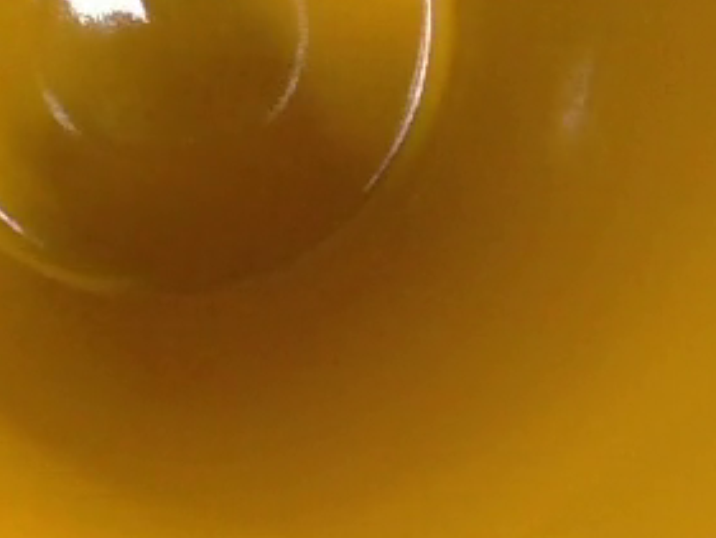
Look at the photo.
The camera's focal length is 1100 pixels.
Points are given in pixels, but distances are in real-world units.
A straight line from the spot at pixel (355, 47) to the spot at pixel (110, 187) would be 41 millimeters long.
The distance of the spot at pixel (192, 85) from the spot at pixel (98, 235) is about 26 millimeters.
The camera depth at the spot at pixel (77, 218) is 158 millimeters.
The vector from the spot at pixel (103, 184) to the spot at pixel (113, 82) has a length of 15 millimeters.
